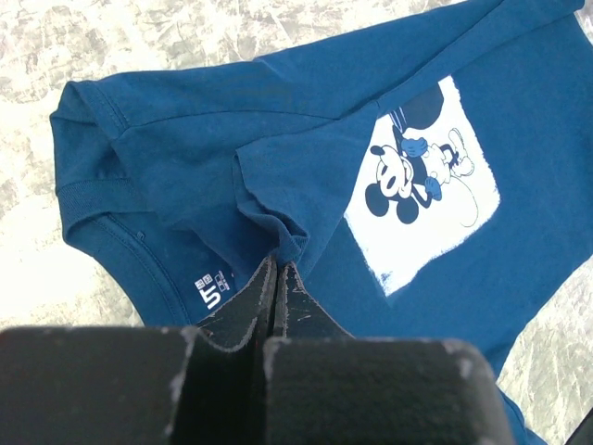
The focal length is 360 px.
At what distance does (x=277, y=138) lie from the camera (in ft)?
0.84

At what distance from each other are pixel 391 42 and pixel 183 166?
22.1 cm

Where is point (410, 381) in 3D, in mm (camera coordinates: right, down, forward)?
(10, 13, 31)

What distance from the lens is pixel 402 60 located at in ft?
1.07

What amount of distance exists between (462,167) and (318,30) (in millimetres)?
189

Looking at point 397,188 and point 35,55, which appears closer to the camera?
point 35,55

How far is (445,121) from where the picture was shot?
0.35 meters

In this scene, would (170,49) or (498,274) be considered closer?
(170,49)

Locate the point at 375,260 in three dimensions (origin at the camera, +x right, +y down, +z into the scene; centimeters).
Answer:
(6.7, 2.9, 30.3)

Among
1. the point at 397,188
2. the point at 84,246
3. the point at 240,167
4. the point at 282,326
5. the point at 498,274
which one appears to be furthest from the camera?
the point at 498,274

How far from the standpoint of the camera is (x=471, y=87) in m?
0.37

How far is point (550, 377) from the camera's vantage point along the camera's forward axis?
1.275 ft

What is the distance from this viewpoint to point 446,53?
347mm

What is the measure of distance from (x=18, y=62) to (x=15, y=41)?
0.01 meters

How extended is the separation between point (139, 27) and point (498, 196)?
1.182 ft

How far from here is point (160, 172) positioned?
8.83 inches

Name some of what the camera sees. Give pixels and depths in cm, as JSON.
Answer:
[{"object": "shirt", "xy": [186, 139], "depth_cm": 22.9}]

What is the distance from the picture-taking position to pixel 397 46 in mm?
325
